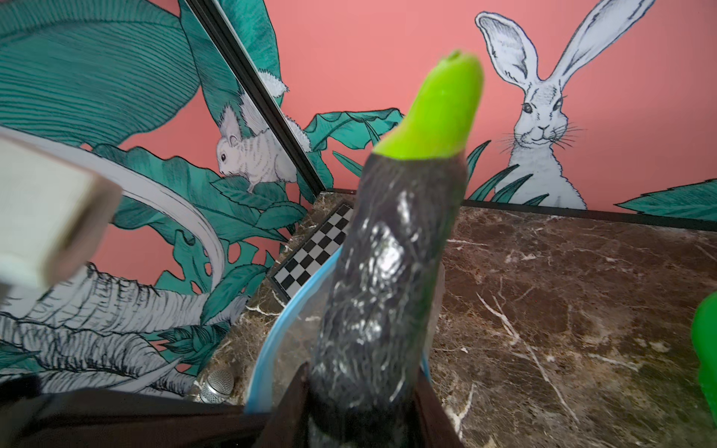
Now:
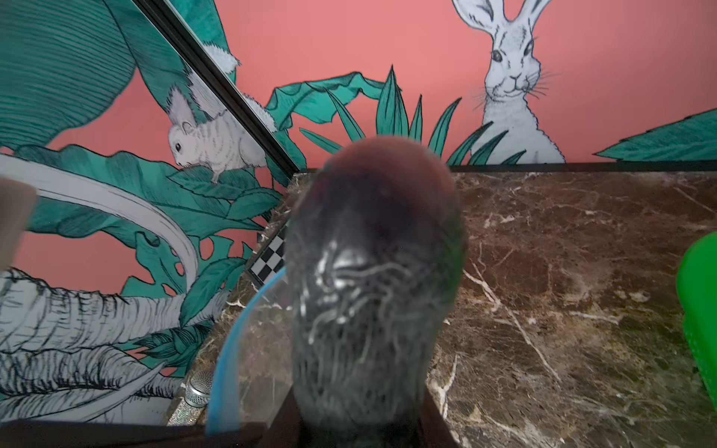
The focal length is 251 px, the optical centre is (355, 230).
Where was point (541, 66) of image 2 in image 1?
[568, 121]
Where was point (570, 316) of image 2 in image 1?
[589, 358]
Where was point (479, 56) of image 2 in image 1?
[510, 107]
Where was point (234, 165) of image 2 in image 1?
[268, 179]
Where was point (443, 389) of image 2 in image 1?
[458, 416]
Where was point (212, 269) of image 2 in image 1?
[236, 273]
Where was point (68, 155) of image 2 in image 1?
[134, 156]
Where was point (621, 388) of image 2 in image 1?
[641, 436]
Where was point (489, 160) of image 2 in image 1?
[511, 199]
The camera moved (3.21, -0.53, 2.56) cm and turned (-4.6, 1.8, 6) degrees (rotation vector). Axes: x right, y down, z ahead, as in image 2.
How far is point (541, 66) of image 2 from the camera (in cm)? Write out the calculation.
Same point in image 1: (568, 121)
Lens distortion: small, but non-square pixels can throw off triangulation
Depth: about 32.0 cm
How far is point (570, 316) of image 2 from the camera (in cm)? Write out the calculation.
Same point in image 1: (589, 358)
Lens distortion: small, but non-square pixels can throw off triangulation
Depth: about 29.7 cm
